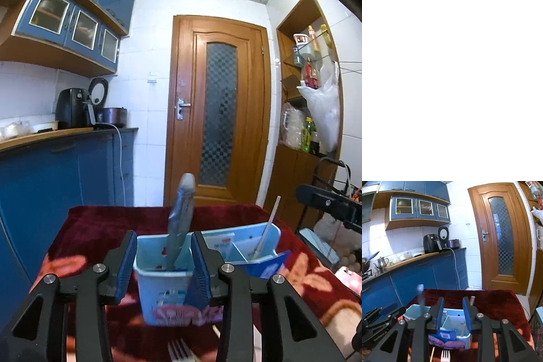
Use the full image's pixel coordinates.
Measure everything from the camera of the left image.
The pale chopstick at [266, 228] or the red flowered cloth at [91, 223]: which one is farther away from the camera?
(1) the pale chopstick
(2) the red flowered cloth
2

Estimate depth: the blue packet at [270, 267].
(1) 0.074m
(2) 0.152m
2

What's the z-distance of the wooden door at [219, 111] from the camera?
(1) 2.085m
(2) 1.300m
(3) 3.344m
2

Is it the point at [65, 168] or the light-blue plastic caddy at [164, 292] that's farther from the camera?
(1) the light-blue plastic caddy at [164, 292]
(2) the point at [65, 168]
2

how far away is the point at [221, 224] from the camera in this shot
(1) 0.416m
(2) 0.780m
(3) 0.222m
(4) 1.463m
1

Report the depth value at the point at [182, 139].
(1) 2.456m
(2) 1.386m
2

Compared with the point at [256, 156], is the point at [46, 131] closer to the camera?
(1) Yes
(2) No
1

